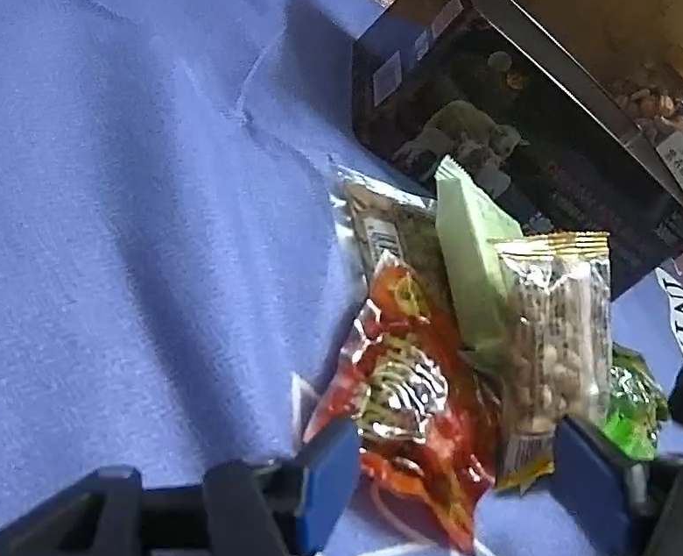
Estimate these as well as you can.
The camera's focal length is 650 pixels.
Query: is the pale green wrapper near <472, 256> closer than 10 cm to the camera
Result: no
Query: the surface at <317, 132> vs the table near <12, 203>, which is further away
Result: the surface at <317, 132>
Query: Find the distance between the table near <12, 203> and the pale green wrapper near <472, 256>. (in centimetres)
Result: 15.3 cm
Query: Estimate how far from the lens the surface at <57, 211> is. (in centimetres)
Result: 16.6 cm
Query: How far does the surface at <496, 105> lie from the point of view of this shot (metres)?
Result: 0.287 m
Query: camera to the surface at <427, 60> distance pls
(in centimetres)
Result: 27.7 cm
